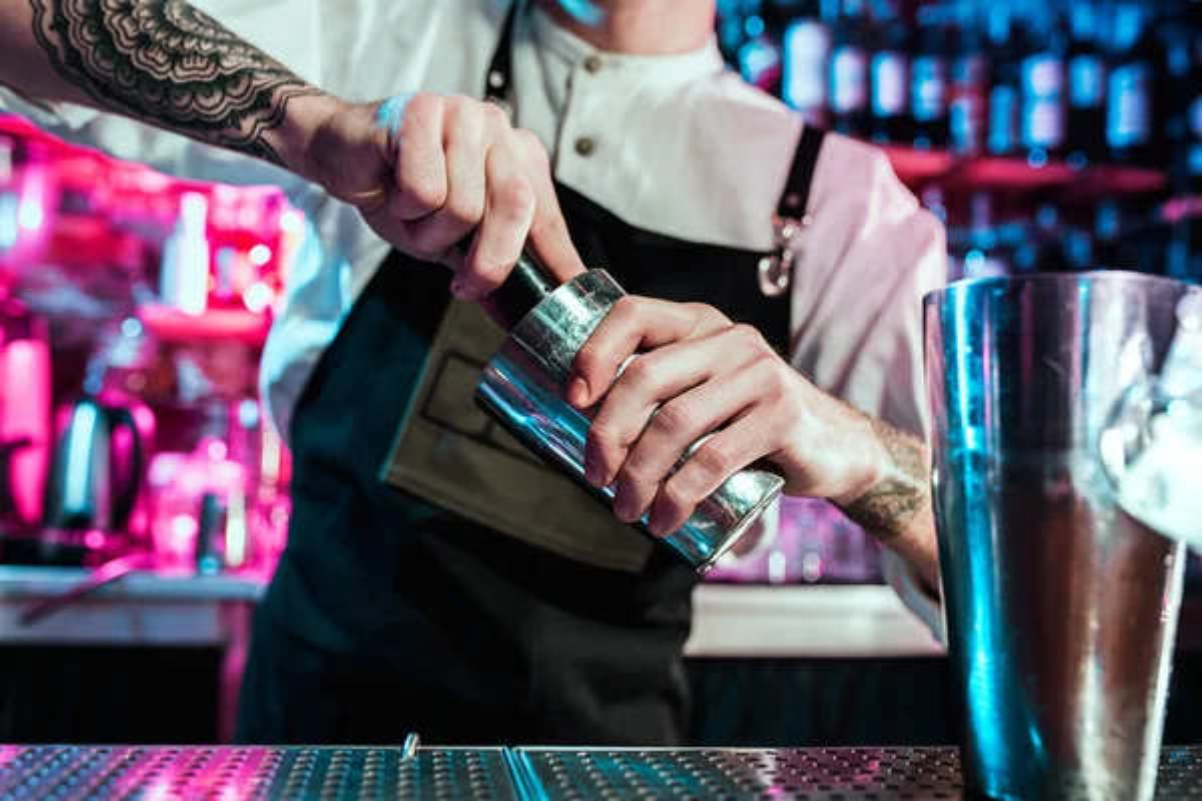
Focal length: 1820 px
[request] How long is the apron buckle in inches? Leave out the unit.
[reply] 1.8
